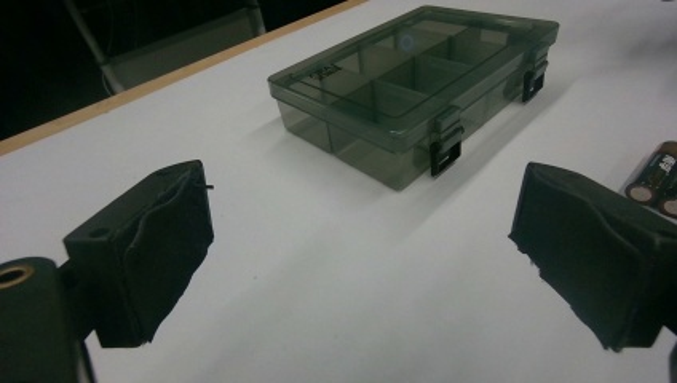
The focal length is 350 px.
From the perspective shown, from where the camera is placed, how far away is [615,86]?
0.289 meters

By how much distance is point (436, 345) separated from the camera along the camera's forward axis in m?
0.150

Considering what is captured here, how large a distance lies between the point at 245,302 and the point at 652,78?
0.370 metres

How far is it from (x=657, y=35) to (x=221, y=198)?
1.521ft

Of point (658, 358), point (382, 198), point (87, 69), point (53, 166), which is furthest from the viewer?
point (87, 69)

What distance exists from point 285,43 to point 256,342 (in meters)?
0.410

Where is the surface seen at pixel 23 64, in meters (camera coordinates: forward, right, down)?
(1.524, -1.391, -0.560)

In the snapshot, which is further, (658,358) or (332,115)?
(332,115)

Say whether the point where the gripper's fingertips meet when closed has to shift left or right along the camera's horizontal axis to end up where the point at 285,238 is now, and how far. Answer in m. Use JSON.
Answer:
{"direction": "left", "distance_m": 0.042}

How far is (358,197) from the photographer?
0.739 feet

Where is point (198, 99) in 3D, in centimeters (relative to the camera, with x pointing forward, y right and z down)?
(36.7, -14.7, -9.7)

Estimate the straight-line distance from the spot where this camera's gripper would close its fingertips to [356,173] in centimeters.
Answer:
13.2

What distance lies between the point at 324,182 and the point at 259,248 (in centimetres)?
6.6

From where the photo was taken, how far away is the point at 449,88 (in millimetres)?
234

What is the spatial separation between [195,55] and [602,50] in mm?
1745

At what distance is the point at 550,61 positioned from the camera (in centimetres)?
34.1

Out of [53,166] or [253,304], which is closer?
[253,304]

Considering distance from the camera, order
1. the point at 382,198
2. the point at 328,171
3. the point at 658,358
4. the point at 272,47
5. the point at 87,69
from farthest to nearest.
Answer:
the point at 87,69, the point at 272,47, the point at 328,171, the point at 382,198, the point at 658,358

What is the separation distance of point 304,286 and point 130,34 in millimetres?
1878

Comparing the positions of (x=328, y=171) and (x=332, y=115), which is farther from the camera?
(x=328, y=171)

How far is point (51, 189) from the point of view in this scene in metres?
0.275

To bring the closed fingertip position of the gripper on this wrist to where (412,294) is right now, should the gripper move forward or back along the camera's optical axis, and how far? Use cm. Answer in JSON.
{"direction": "forward", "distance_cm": 5.6}

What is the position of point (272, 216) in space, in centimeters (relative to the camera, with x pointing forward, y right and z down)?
(22.2, -4.1, 1.6)

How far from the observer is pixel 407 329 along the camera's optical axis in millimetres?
156

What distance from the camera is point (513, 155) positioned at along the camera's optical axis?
0.778 ft

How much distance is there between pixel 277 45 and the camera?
0.467 metres

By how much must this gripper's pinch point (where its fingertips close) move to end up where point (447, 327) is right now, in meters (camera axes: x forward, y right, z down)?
(0.042, 0.039, 0.055)
